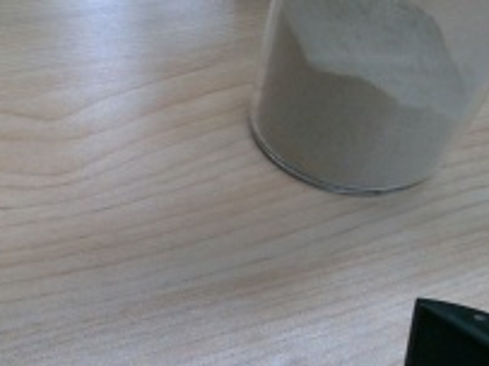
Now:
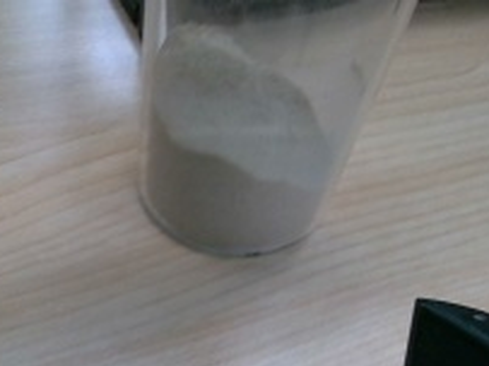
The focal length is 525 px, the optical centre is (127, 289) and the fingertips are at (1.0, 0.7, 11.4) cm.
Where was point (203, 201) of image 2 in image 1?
[326, 132]
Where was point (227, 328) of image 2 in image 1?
[353, 265]
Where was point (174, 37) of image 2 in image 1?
out of view
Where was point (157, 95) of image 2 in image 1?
[290, 13]
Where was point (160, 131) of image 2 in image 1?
[289, 50]
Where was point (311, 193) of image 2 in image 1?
[442, 129]
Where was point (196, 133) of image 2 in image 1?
[328, 56]
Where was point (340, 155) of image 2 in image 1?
[481, 88]
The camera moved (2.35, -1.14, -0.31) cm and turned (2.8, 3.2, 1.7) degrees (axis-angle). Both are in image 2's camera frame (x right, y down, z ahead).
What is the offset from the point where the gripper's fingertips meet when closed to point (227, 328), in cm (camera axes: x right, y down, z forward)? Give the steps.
In image 1: (353, 265)
Lens distortion: small
Corrected for the turn = (353, 265) rotated by (-2.8, -3.2, -1.7) degrees = (318, 285)
Shift in x = 318 - 227 = 91 px
Pixels from centre = 318 - 127 = 191 px
Depth = (focal length · move right - pixels from centre · move ahead) / shift = (525 · 2.35 - 191 · (-0.31)) / 91 = (1233.75 - (-59.21)) / 91 = 1292.96 / 91 = 14.2 cm
Right of the camera = (x - centre x) · depth / focal length = (227 - 127) · 14.2 / 525 = 2.7 cm
Down from the camera = (y - centre y) · depth / focal length = (328 - 289) · 14.2 / 525 = 1.1 cm
From the fingertips = (right, down, depth) - fingertips = (2.7, 1.1, 14.2) - (1.0, 0.7, 11.4) = (1.7, 0.4, 2.8) cm
Between the fingers? no
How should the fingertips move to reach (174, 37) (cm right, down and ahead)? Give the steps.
In image 1: out of view, so can't triangulate
Depth ≈ 12.0 cm
Right of the camera = (x - centre x) · depth / focal length = (174 - 127) · 12.0 / 525 = 1.1 cm
Down from the camera = (y - centre y) · depth / focal length = (37 - 289) · 12.0 / 525 = -5.8 cm
From the fingertips = (right, down, depth) - fingertips = (1.1, -5.8, 12.0) - (1.0, 0.7, 11.4) = (0.1, -6.5, 0.6) cm
Between the fingers? no
